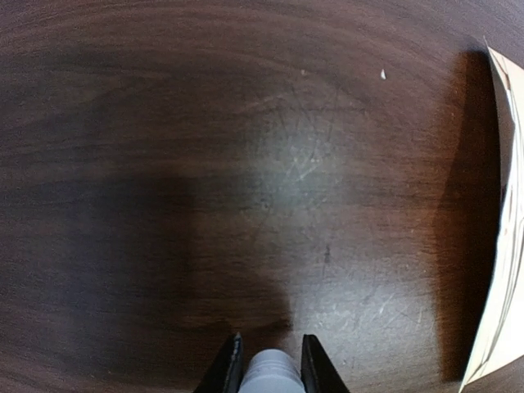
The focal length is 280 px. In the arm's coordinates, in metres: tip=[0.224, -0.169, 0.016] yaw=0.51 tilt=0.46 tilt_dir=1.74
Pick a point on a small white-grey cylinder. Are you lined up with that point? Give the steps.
Small white-grey cylinder: pixel (270, 372)
Where the gripper would land: (272, 347)
Error right in the image: about -0.003 m
Error up in the image: about -0.003 m
Image right, in the arm's axes = (cos(yaw), sin(yaw)) = (cos(0.51), sin(0.51)) = (0.873, 0.488)
Image up, in the arm's axes = (-sin(yaw), cos(yaw)) = (-0.488, 0.873)
Move = error right * image right + error up * image up = -0.003 * (0.873, 0.488) + (-0.003) * (-0.488, 0.873) = (-0.001, -0.004) m
New position = tip + move = (0.224, -0.169) + (-0.001, -0.004) = (0.223, -0.173) m
Length of the move = sqrt((-0.001)^2 + (-0.004)^2) = 0.004 m
Lined up (within 0.02 m)? 0.004 < 0.02, so yes
